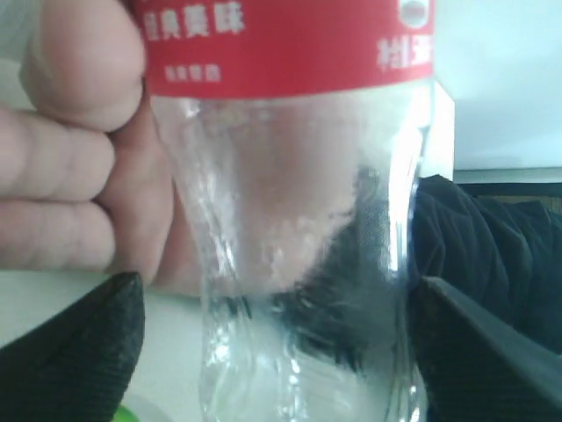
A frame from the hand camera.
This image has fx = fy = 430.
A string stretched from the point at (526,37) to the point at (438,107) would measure five inches.
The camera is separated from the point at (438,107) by twenty-two inches.
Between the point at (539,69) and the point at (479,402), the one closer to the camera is the point at (479,402).
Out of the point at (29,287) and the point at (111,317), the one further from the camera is the point at (29,287).
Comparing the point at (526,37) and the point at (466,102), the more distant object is the point at (466,102).
